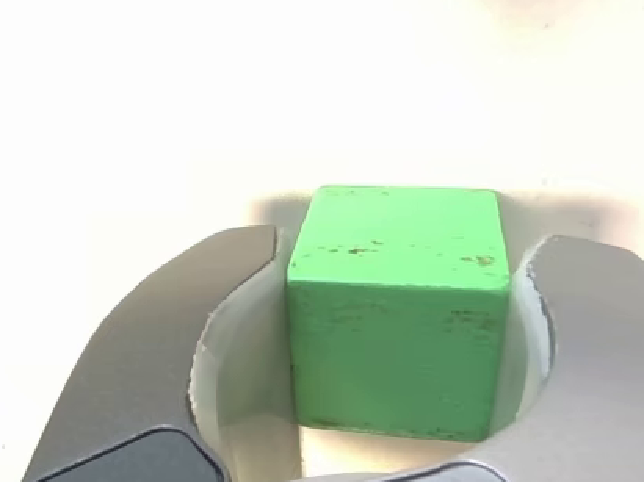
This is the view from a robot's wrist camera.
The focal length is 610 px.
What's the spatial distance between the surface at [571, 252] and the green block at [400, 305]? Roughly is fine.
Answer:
About 3 cm.
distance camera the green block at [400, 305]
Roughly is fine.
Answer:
About 10 cm.
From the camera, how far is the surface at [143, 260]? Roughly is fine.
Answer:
About 15 cm.
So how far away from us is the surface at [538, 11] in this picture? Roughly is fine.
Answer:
About 11 cm.
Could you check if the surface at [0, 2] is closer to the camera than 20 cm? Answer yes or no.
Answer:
Yes.
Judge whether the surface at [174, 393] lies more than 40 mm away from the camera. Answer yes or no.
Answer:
Yes.
